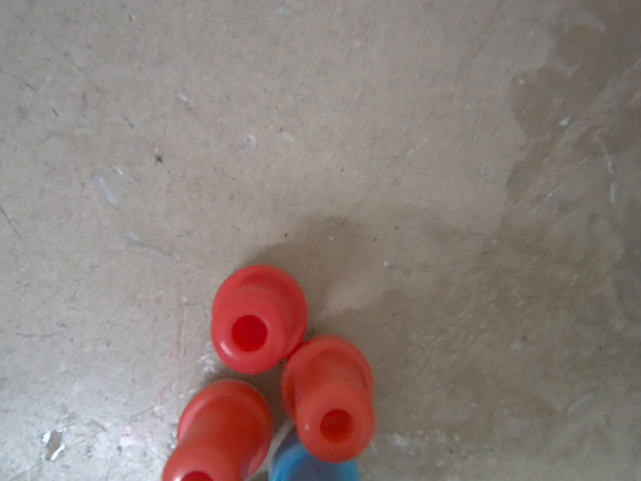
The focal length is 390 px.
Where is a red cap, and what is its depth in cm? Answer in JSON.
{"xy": [328, 375], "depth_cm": 9.0}
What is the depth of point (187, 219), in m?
0.113
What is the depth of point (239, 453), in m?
0.089
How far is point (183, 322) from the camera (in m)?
0.116
